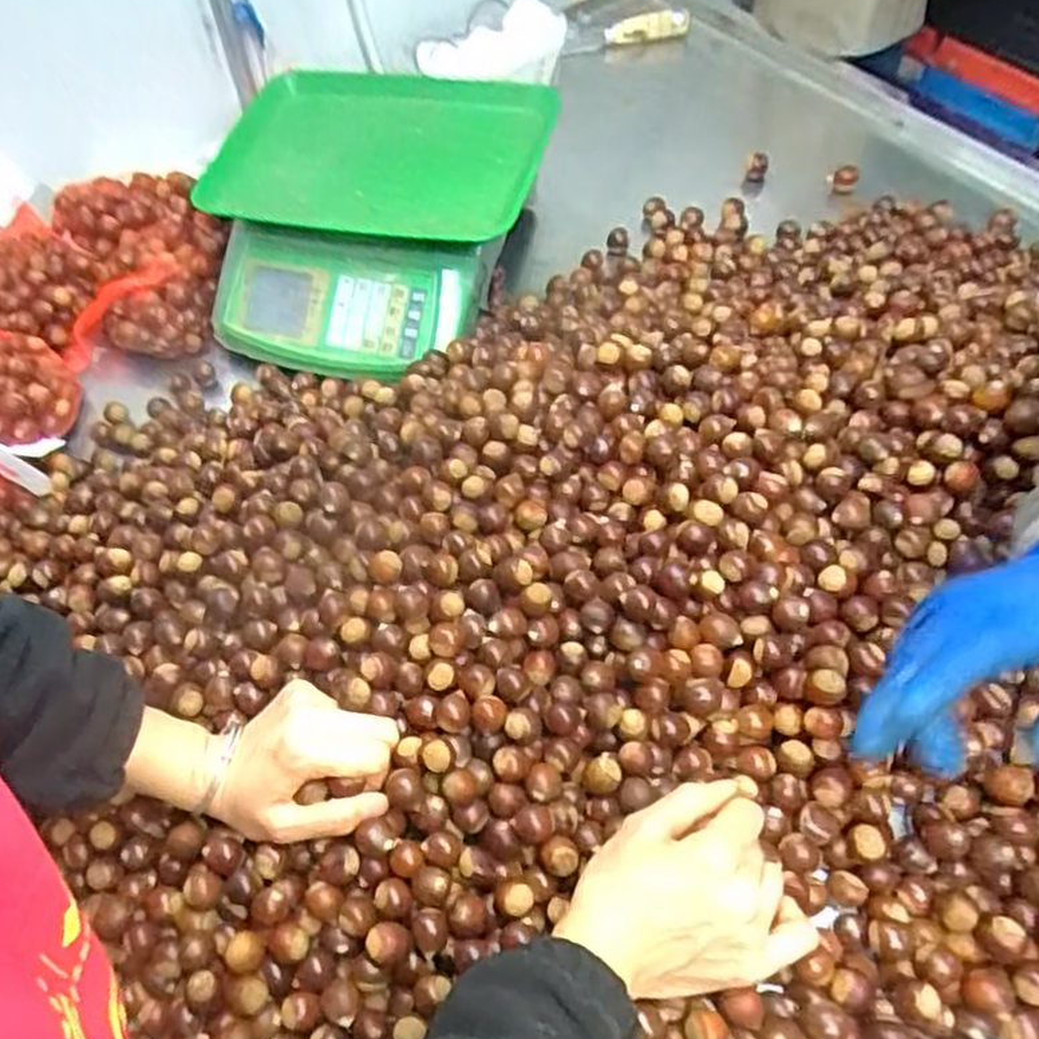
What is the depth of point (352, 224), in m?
0.675
